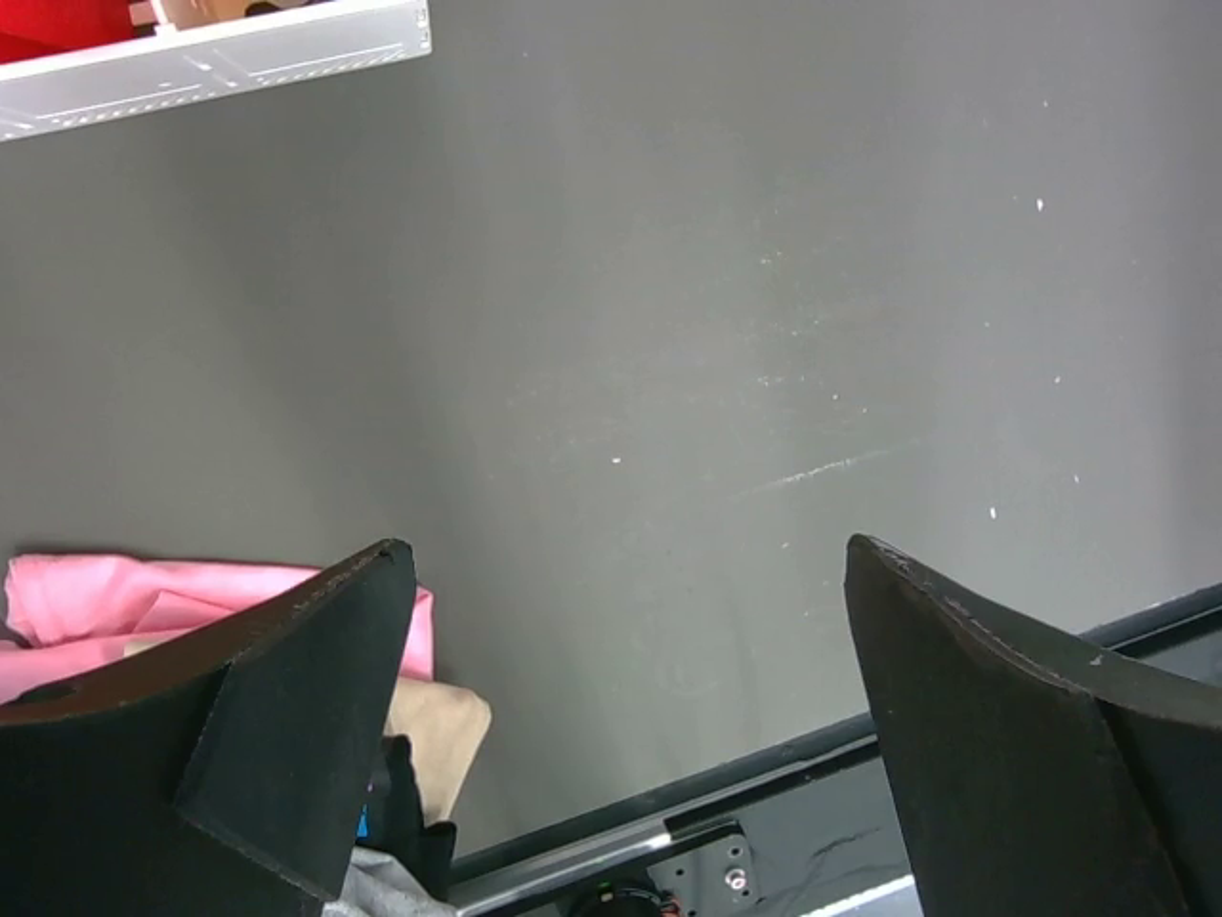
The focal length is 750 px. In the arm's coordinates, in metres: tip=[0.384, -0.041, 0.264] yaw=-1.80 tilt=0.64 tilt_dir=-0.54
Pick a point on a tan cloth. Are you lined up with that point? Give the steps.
Tan cloth: pixel (443, 717)
Going straight down, the gripper lands at: (527, 373)
Gap right in the picture ~ -0.054 m
Gap up in the picture ~ -0.172 m
Picture right, in the arm's axes = (cos(yaw), sin(yaw)) = (cos(-1.80), sin(-1.80)) = (-0.227, -0.974)
Picture up, in the arm's axes = (-sin(yaw), cos(yaw)) = (0.974, -0.227)
Move = gap right * picture right + gap up * picture up = -0.054 * (-0.227, -0.974) + (-0.172) * (0.974, -0.227) = (-0.155, 0.092) m
New position = tip + move = (0.384, -0.041) + (-0.155, 0.092) = (0.229, 0.051) m
Length of the move = sqrt((-0.155)**2 + 0.092**2) = 0.180 m
Lined up (within 0.02 m)? 0.180 >= 0.02, so no
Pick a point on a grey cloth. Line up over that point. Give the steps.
Grey cloth: pixel (379, 889)
Going straight down, the gripper lands at: (527, 373)
Gap right in the picture ~ -0.087 m
Gap up in the picture ~ -0.225 m
Picture right, in the arm's axes = (cos(yaw), sin(yaw)) = (cos(-1.80), sin(-1.80)) = (-0.227, -0.974)
Picture up, in the arm's axes = (-sin(yaw), cos(yaw)) = (0.974, -0.227)
Move = gap right * picture right + gap up * picture up = -0.087 * (-0.227, -0.974) + (-0.225) * (0.974, -0.227) = (-0.199, 0.136) m
New position = tip + move = (0.384, -0.041) + (-0.199, 0.136) = (0.185, 0.095) m
Length of the move = sqrt((-0.199)**2 + 0.136**2) = 0.241 m
Lined up to begin with (within 0.02 m)? 0.241 >= 0.02, so no
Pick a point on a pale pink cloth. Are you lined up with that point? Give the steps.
Pale pink cloth: pixel (79, 606)
Going straight down, the gripper lands at: (527, 373)
Gap right in the picture ~ -0.222 m
Gap up in the picture ~ -0.100 m
Picture right, in the arm's axes = (cos(yaw), sin(yaw)) = (cos(-1.80), sin(-1.80)) = (-0.227, -0.974)
Picture up, in the arm's axes = (-sin(yaw), cos(yaw)) = (0.974, -0.227)
Move = gap right * picture right + gap up * picture up = -0.222 * (-0.227, -0.974) + (-0.100) * (0.974, -0.227) = (-0.047, 0.239) m
New position = tip + move = (0.384, -0.041) + (-0.047, 0.239) = (0.337, 0.198) m
Length of the move = sqrt((-0.047)**2 + 0.239**2) = 0.244 m
Lined up (within 0.02 m)? 0.244 >= 0.02, so no
